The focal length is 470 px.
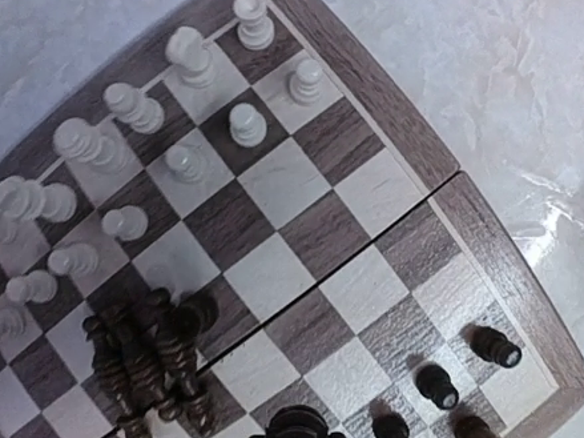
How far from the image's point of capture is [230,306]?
205mm

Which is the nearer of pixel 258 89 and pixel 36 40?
pixel 258 89

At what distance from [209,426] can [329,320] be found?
72 millimetres

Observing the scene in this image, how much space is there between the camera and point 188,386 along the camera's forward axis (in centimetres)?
19.1

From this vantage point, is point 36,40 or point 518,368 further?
point 36,40

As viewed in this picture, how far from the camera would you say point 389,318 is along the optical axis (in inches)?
8.04

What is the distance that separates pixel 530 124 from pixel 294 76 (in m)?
0.137

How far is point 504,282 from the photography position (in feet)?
0.670

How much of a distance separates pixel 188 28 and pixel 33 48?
12.9cm

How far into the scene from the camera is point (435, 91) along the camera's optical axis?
9.17 inches

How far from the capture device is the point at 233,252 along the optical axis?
20.5cm

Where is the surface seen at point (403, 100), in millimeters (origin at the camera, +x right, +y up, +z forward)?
(51, 54, 207)

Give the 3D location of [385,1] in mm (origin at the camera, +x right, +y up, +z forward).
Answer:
(51, 118, 235)

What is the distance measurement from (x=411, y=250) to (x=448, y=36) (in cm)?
12.2

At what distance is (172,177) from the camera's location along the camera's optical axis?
0.679 ft

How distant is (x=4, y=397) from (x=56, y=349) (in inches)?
1.86

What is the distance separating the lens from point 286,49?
20.9 centimetres

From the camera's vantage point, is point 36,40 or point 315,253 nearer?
point 315,253

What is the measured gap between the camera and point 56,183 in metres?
0.208

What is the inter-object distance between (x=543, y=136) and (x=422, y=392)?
0.151m

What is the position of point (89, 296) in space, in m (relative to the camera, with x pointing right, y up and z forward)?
(-0.095, -0.036, 0.206)
